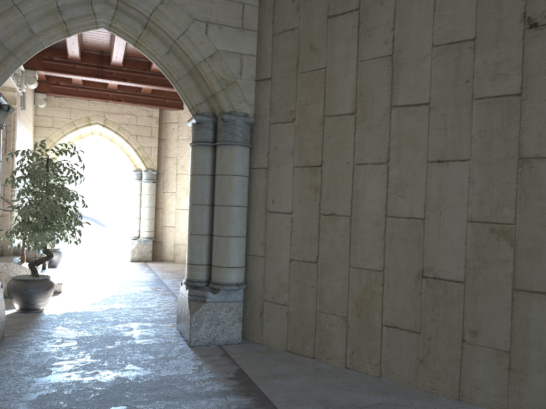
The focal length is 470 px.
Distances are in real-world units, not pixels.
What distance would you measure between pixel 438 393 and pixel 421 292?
586 mm

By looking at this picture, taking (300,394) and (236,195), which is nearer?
(300,394)

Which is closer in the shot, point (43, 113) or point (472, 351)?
point (472, 351)

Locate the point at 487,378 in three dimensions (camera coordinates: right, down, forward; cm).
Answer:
(116, 82, 256)

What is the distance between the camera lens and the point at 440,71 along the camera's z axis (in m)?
2.75

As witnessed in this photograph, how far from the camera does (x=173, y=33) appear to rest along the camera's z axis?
11.1 ft

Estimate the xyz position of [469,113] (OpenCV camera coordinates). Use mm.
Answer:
(1097, -634, 2637)

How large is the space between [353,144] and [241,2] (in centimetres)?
144

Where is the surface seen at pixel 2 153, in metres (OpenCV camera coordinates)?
(-3.62, -0.98, 6.32)

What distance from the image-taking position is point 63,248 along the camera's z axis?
1101 centimetres

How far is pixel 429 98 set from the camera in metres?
2.79

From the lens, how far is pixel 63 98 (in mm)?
8406

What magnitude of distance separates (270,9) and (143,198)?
601cm

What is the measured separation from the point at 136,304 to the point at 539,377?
3.77m

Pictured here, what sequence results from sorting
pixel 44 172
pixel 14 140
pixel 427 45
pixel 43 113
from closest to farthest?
pixel 427 45 < pixel 44 172 < pixel 14 140 < pixel 43 113

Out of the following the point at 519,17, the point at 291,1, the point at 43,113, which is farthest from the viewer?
the point at 43,113

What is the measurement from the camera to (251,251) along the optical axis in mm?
3710

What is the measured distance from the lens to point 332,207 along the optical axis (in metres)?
3.22

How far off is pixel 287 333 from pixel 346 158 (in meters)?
1.34

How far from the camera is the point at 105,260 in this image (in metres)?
9.04

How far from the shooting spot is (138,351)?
10.9ft

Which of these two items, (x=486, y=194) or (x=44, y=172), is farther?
(x=44, y=172)

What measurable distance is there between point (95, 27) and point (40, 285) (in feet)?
7.68
